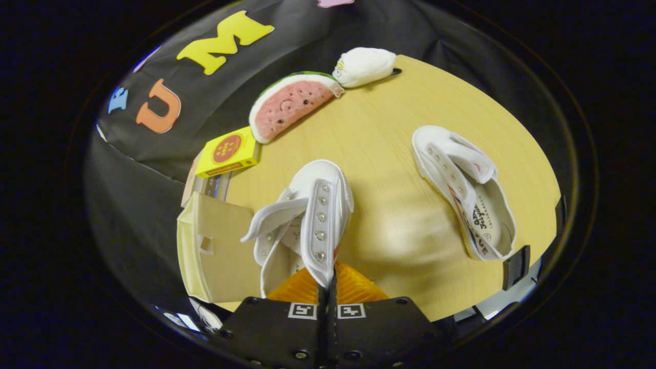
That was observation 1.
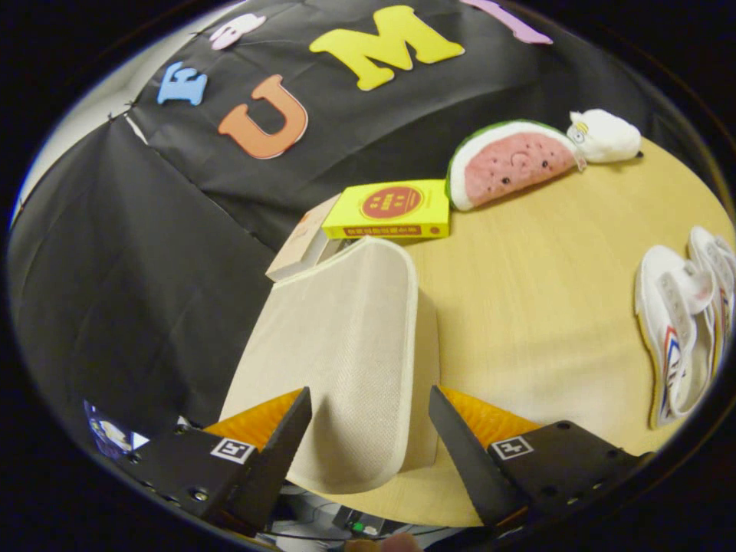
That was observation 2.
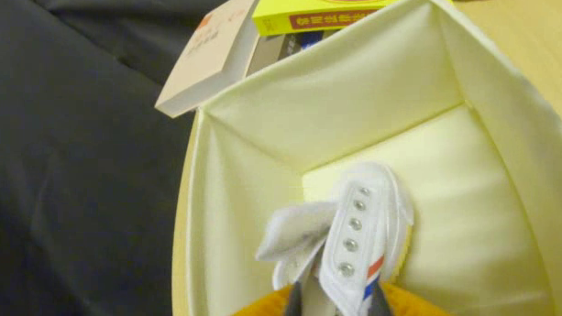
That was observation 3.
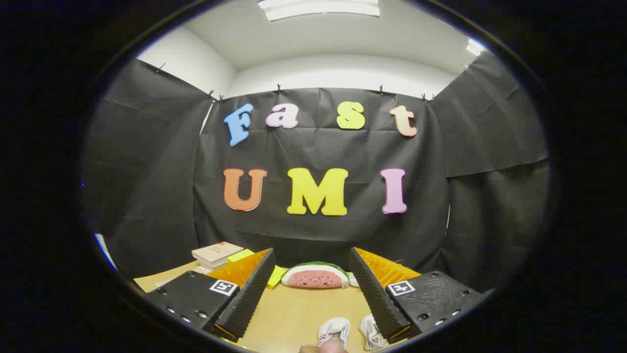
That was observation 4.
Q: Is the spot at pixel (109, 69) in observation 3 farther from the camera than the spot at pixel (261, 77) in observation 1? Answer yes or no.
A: yes
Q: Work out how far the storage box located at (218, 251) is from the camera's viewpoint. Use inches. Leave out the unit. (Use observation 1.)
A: 9.3
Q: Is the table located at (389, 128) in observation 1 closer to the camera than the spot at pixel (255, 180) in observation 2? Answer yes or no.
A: yes
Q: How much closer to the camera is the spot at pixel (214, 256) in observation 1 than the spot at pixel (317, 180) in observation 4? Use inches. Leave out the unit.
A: 28.1
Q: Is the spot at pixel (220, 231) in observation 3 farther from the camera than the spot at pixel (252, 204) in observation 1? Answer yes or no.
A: no
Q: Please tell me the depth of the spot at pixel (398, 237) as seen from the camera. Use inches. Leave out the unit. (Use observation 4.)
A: 32.5
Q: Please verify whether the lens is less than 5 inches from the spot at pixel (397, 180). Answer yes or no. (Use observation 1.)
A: no
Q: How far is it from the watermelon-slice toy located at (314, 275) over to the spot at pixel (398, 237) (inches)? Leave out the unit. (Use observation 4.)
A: 23.2
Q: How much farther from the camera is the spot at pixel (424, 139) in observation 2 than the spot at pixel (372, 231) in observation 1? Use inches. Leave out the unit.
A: 13.7
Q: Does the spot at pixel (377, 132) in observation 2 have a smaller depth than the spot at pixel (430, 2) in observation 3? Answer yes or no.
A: no
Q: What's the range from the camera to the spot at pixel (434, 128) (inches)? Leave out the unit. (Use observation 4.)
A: 34.6
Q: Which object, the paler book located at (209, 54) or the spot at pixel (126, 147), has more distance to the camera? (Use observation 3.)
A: spot at pixel (126, 147)
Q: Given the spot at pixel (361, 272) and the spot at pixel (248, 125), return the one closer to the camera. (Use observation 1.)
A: spot at pixel (361, 272)
